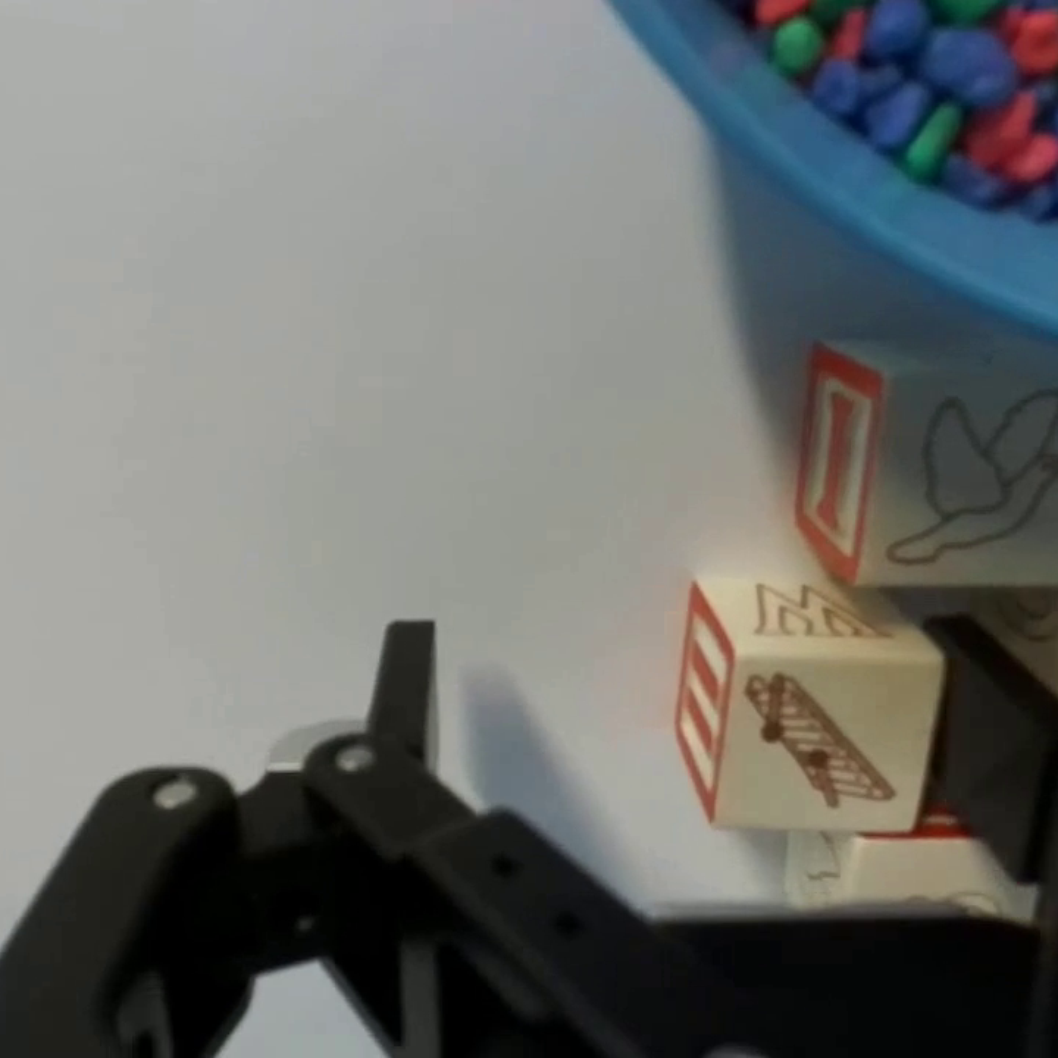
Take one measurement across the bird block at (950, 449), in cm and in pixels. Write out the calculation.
True size: about 2.9 cm
Edge pixels: (936, 584), (960, 367)
Size in the image = sqrt((960 - 936)^2 + (584 - 367)^2) = 218 px
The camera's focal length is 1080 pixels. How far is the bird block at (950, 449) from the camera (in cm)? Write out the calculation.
Depth = focal length * true size / size in the image = 1080 * 2.9 / 218 = 14.4 cm
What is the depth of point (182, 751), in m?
0.18
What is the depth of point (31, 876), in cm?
19.4
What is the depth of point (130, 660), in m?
0.18
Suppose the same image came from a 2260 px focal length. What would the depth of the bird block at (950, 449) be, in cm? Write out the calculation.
Depth = focal length * true size / size in the image = 2260 * 2.9 / 218 = 30.1 cm
